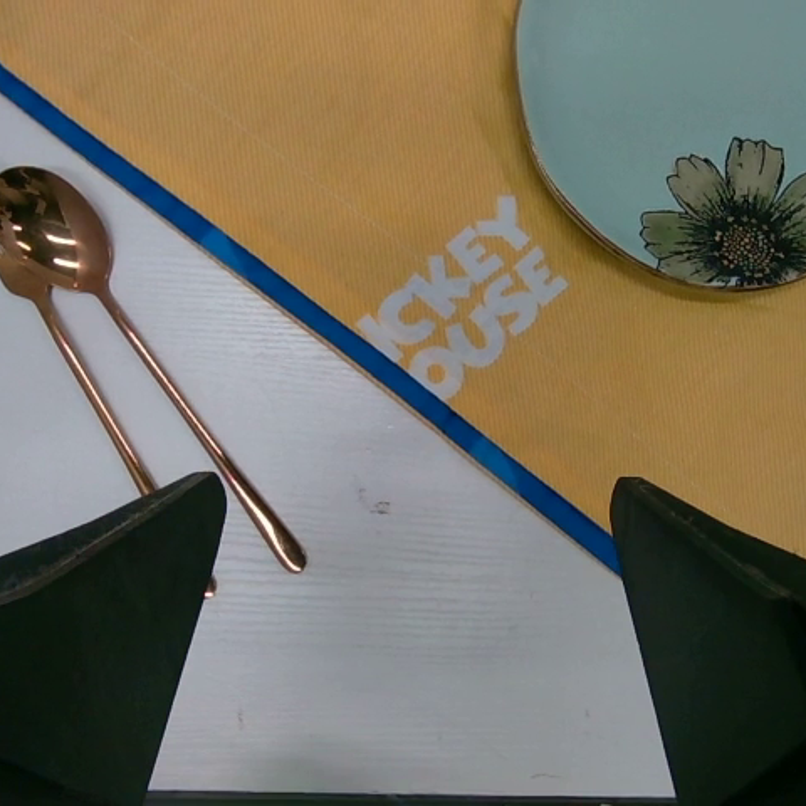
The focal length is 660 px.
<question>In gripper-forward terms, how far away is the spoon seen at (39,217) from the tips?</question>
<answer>About 15.1 cm.</answer>
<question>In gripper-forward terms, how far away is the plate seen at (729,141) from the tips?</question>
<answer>About 21.1 cm.</answer>
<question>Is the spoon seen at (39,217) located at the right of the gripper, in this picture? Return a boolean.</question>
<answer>false</answer>
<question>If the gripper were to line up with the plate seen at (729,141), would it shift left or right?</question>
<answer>The answer is right.</answer>
